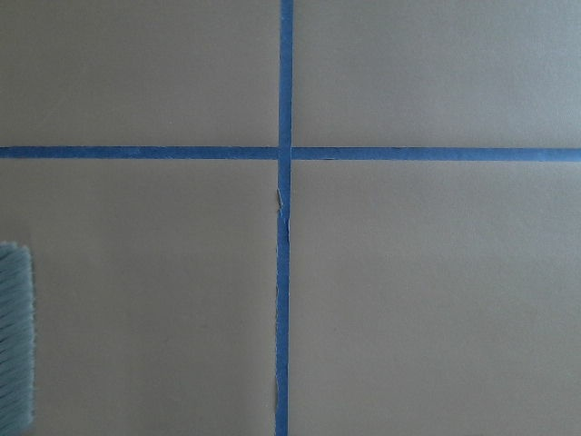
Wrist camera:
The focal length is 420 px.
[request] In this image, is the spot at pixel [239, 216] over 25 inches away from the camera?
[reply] Nope
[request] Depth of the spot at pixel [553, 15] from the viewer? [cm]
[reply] Approximately 32.6 centimetres
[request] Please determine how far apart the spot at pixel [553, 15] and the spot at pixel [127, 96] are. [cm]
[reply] Approximately 34.0 centimetres
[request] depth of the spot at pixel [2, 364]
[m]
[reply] Approximately 0.335 metres
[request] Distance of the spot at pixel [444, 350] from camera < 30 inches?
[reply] Yep
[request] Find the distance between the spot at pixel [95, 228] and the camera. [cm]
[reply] Approximately 33.5 centimetres
